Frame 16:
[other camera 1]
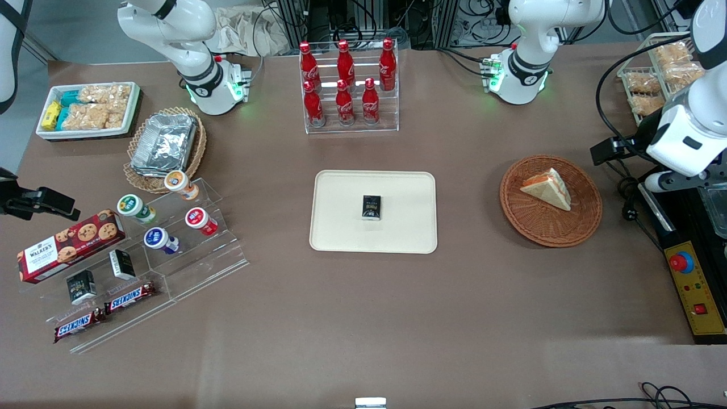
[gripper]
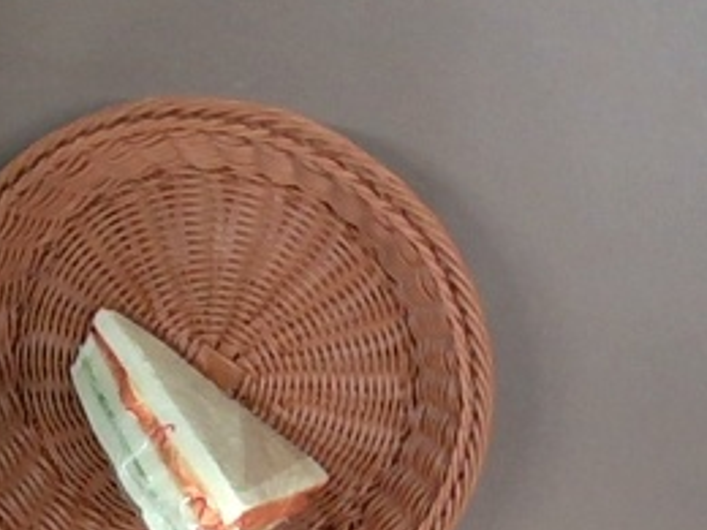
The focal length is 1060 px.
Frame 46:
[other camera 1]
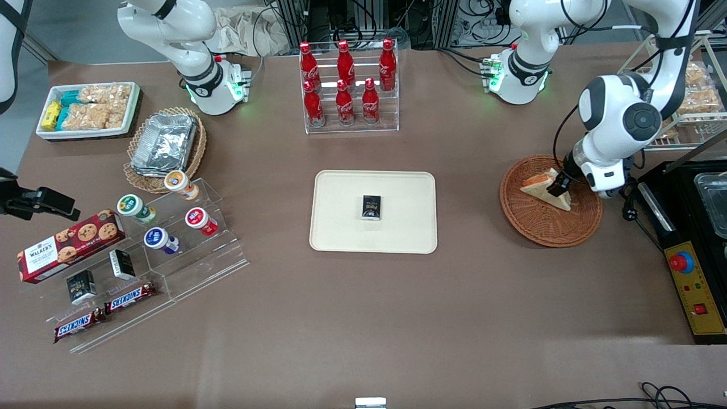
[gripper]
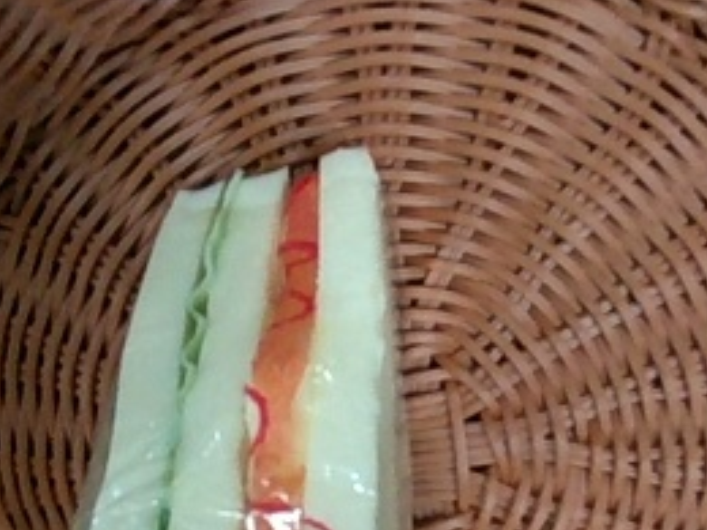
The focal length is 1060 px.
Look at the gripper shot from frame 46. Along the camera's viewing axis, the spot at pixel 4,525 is 25.3 centimeters out.
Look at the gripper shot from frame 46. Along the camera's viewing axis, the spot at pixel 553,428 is 23.6 centimeters out.
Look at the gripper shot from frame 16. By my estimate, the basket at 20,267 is 55.4 centimeters from the camera.
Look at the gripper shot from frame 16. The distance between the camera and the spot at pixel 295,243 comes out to 55.1 centimeters.
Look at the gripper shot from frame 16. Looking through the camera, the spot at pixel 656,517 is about 59.2 centimeters away.
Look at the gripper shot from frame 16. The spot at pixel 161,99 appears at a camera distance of 50.3 centimeters.
